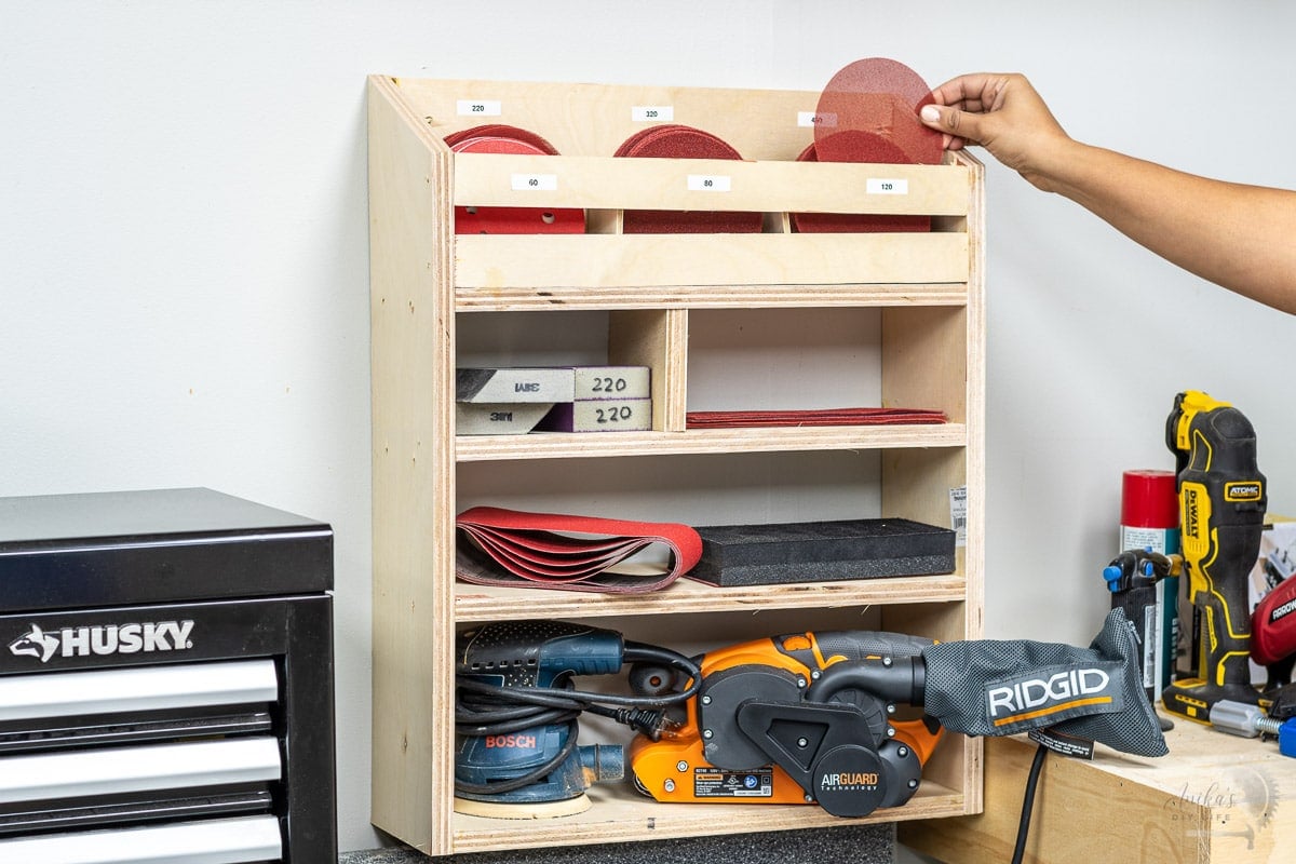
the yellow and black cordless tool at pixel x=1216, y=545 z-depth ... 2.00m
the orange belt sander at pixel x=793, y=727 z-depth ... 1.84m
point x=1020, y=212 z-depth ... 2.17m
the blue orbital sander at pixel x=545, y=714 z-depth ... 1.86m
